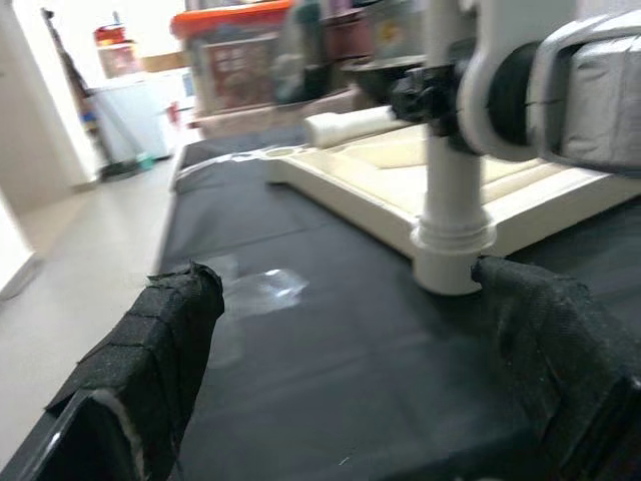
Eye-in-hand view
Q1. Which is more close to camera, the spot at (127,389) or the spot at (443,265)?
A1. spot at (127,389)

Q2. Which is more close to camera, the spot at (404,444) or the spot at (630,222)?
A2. spot at (404,444)

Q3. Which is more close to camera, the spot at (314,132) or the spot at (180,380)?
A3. spot at (180,380)

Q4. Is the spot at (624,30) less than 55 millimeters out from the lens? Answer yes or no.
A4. no

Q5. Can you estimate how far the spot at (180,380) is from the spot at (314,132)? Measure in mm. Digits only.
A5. 491

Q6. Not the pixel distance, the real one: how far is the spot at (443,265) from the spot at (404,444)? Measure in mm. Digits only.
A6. 112

